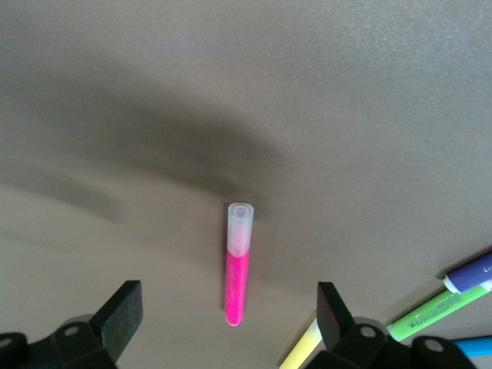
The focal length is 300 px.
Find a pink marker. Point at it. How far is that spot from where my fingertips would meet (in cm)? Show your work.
Where the fingertips would meet: at (229, 300), depth ≈ 16.4 cm
Pink marker: at (240, 217), depth ≈ 18.0 cm
Forward = object depth - fingertip depth = 18.0 - 16.4 = 1.6 cm
Right of the fingertips ≈ 0.6 cm
Down from the fingertips ≈ -4.4 cm
Total distance = √(forward² + right² + down²) = √(1.6² + 0.6² + (-4.4)²) = 4.7 cm
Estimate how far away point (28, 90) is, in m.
0.137
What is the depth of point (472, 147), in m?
0.159
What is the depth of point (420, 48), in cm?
12.7
